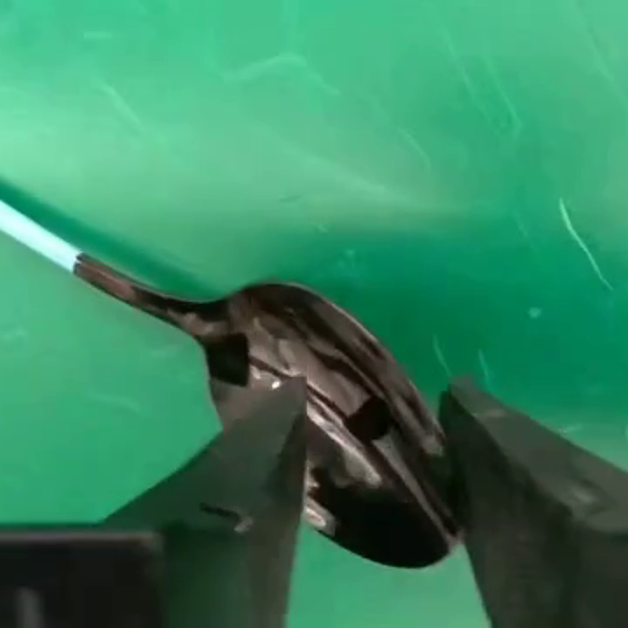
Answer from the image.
<question>Could you tell me how far to the left or right the spoon near (274,334) is from the fingers?</question>
<answer>Estimate: 0.021 meters to the left.</answer>
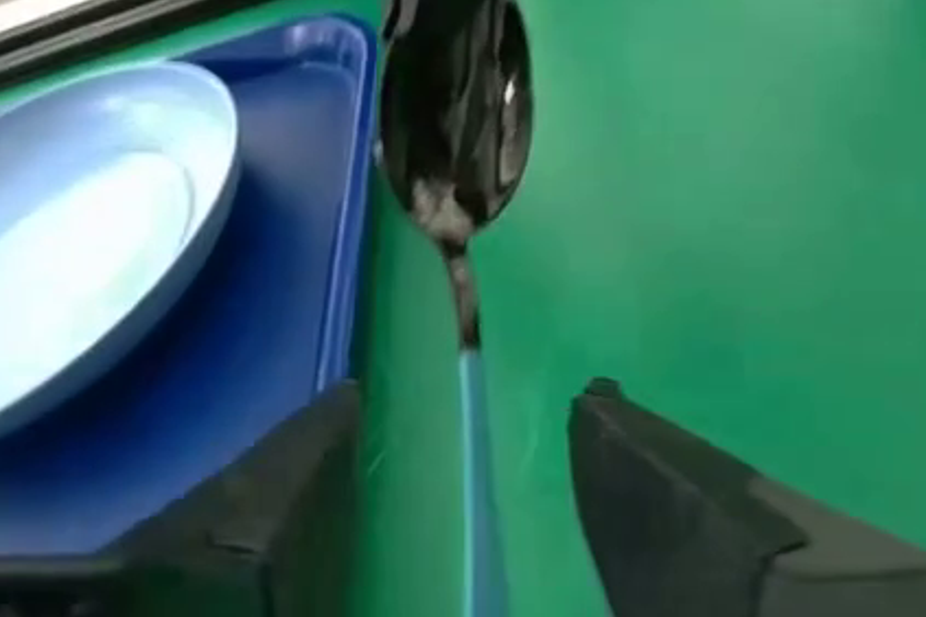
<question>Could you tell me how far to the left or right the plate near (12,268) is from the fingers?</question>
<answer>Estimate: 0.204 meters to the left.</answer>
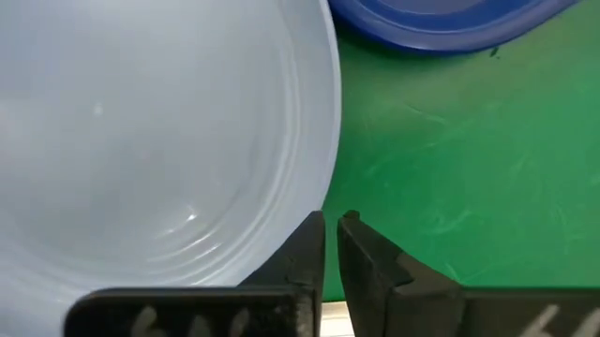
<question>Could you tell me how far to the left or right the plate near (170,96) is from the fingers?</question>
<answer>Estimate: 0.080 meters to the left.</answer>
